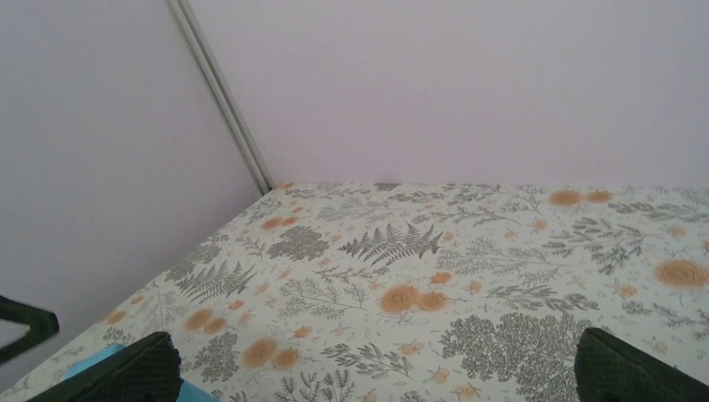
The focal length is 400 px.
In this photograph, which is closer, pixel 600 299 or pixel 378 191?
pixel 600 299

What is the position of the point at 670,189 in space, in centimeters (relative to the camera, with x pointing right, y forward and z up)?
(38.4, 46.7, 1.4)

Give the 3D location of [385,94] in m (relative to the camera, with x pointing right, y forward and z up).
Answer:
(0.050, 0.641, 0.169)

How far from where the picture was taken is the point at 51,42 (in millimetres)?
646

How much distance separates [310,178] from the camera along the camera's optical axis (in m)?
0.87

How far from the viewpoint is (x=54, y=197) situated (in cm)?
65.1

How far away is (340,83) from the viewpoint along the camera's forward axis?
682 millimetres

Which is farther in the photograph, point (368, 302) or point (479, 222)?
point (479, 222)

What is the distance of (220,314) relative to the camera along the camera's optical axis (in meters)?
0.55

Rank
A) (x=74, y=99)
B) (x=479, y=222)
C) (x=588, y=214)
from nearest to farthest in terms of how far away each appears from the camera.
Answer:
(x=588, y=214), (x=479, y=222), (x=74, y=99)

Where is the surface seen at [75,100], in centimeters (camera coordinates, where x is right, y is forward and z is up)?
(-45.1, 67.0, 16.2)

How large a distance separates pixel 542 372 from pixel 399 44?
1.505 ft

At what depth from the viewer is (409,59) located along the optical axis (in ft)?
1.92

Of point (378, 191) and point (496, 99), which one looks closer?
point (496, 99)

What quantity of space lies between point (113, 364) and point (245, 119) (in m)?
0.86

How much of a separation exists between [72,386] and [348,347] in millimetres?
377

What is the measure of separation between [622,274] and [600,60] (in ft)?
0.79

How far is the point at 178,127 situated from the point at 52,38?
226mm

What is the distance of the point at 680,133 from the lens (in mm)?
436

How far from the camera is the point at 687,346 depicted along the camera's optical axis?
30.1cm

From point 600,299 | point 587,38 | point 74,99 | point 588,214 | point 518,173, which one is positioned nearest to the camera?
point 600,299

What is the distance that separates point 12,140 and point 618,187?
855mm

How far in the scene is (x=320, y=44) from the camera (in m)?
0.66
